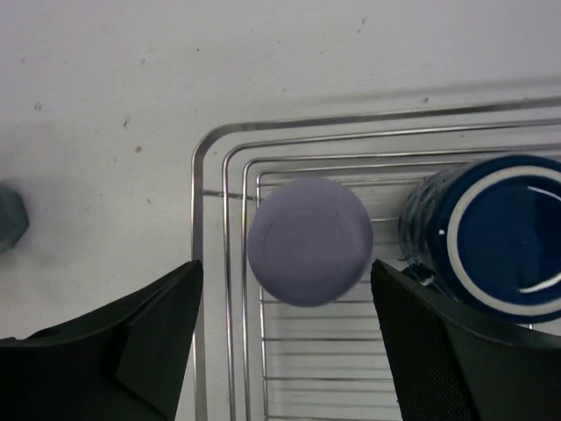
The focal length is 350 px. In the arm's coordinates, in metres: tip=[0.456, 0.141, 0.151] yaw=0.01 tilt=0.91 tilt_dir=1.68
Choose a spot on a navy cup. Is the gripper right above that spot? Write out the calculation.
Navy cup: pixel (491, 232)
Going straight down, the gripper lands at: (285, 256)
Error right in the picture ≈ 0.096 m
Error up in the picture ≈ 0.010 m
Picture right, in the arm's axes = (cos(yaw), sin(yaw)) = (cos(0.01), sin(0.01)) = (1.000, 0.010)
Picture up, in the arm's axes = (-sin(yaw), cos(yaw)) = (-0.010, 1.000)
Move = error right × picture right + error up × picture up = 0.096 × (1.000, 0.010) + 0.010 × (-0.010, 1.000) = (0.096, 0.011) m
New position = tip + move = (0.456, 0.141) + (0.096, 0.011) = (0.552, 0.152) m
Length of the move = √(0.096² + 0.011²) = 0.097 m
Lined up (within 0.02 m)? 0.097 ≥ 0.02, so no
